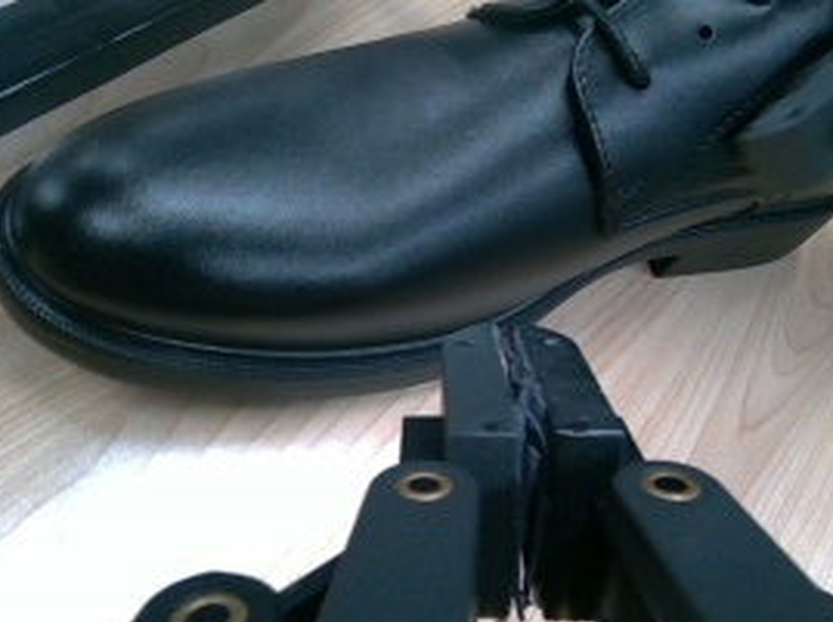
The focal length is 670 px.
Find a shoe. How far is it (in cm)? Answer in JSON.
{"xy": [342, 202], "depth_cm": 15.0}
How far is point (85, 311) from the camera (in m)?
0.15
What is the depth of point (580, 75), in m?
0.16
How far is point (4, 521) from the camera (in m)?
0.15
